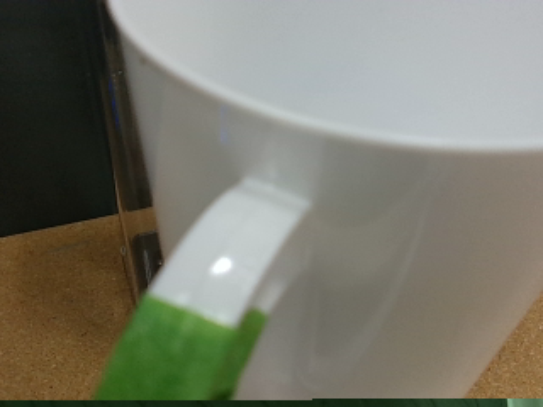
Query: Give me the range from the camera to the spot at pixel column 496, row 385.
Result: 398 mm
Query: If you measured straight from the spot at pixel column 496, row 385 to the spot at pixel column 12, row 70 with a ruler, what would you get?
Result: 499 mm
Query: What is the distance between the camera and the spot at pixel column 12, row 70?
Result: 489 mm
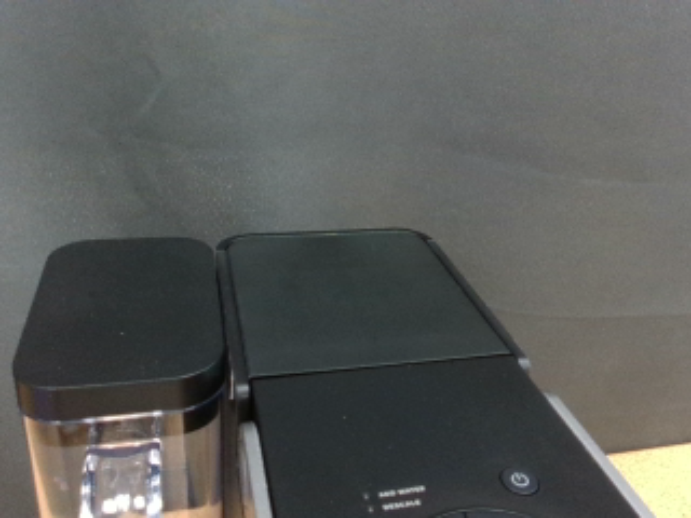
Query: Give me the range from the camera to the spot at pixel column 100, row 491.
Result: 239 mm
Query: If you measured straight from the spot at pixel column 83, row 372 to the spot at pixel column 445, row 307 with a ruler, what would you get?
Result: 155 mm
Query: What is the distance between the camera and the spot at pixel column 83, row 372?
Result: 244 mm
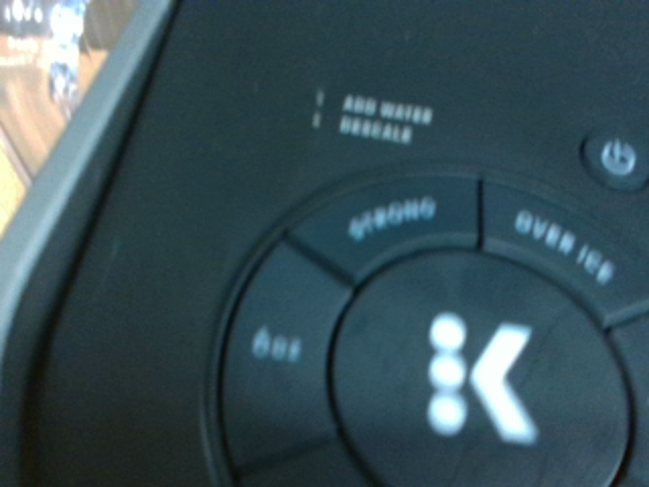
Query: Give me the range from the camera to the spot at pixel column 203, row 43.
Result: 106 mm
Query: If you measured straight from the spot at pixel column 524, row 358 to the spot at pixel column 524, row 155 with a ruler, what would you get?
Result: 35 mm
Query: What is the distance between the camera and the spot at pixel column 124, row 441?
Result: 72 mm
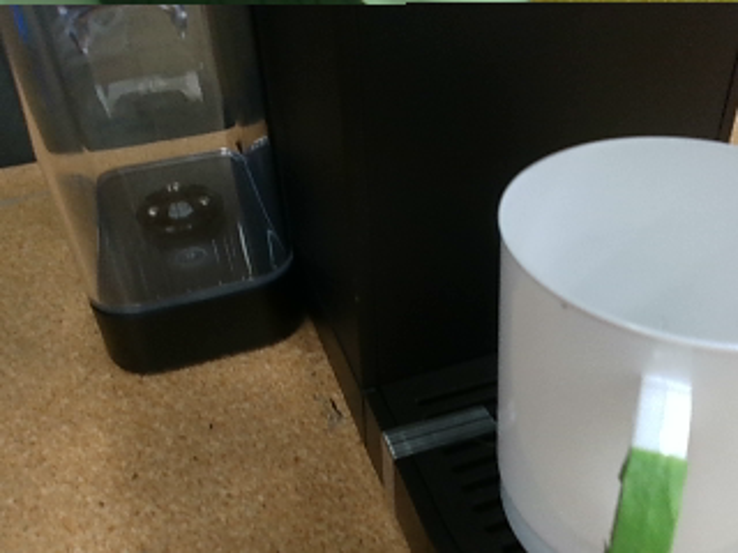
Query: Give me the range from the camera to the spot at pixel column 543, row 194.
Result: 158 mm
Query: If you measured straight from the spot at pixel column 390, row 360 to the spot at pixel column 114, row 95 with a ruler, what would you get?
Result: 115 mm
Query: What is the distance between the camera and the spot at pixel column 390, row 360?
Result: 213 mm
